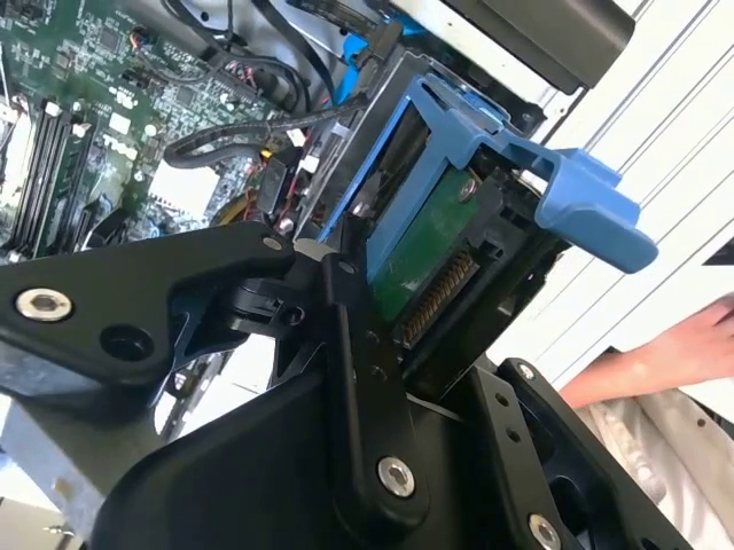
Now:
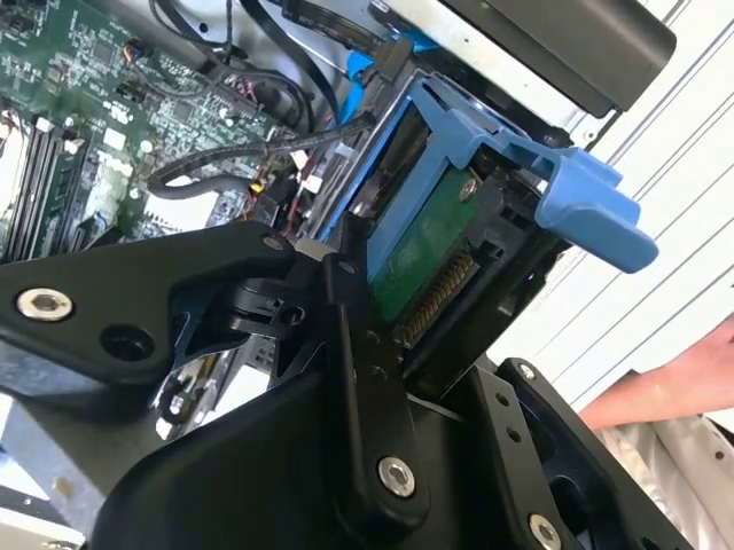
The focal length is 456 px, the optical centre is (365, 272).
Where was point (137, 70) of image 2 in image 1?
[142, 57]
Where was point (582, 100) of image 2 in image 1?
[553, 78]
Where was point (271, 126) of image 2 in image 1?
[269, 111]
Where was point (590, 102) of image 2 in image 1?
[560, 80]
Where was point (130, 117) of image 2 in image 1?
[134, 102]
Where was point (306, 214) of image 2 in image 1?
[304, 192]
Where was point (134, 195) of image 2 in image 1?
[139, 178]
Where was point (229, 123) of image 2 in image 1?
[230, 107]
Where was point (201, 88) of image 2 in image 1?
[203, 74]
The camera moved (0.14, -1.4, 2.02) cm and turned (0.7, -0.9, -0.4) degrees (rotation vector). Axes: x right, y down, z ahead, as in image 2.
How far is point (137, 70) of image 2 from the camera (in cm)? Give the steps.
Same point in image 1: (142, 57)
Lens distortion: small
Without the rotation = (142, 57) rotated by (-0.7, 0.9, 0.4) degrees = (153, 64)
Parallax in x = 153 − 137 = 16 px
Pixels from centre = 153 − 365 = -212 px
Depth = (focal length × move right − pixels from centre × move ahead) / parallax = (456 × 0.14 − (-212) × 2.02) / 16 = (63.84 − (-428.24)) / 16 = 492.08 / 16 = 30.8 cm
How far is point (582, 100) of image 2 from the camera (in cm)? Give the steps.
Same point in image 1: (553, 78)
Lens distortion: small
Without the rotation = (553, 78) rotated by (-0.7, 0.9, 0.4) degrees = (562, 85)
Parallax in x = 562 − 582 = -20 px
Pixels from centre = 562 − 365 = 197 px
Depth = (focal length × move right − pixels from centre × move ahead) / parallax = (456 × 0.14 − 197 × 2.02) / (-20) = (63.84 − 397.94) / (-20) = -334.1 / (-20) = 16.7 cm
